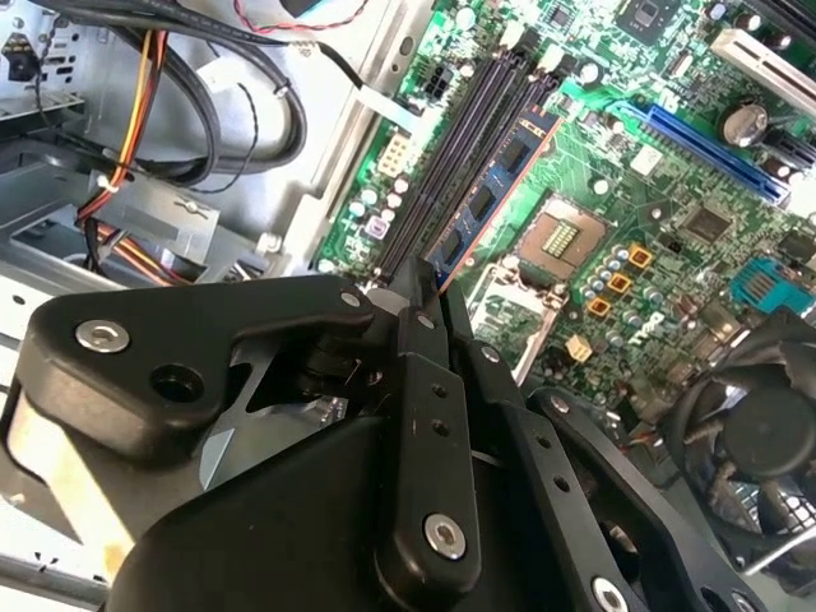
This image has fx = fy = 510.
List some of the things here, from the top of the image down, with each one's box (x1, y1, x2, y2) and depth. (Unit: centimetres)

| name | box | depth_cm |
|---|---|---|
| green computer motherboard | [315, 0, 816, 422] | 27.6 |
| black cooling fan | [667, 310, 816, 595] | 23.8 |

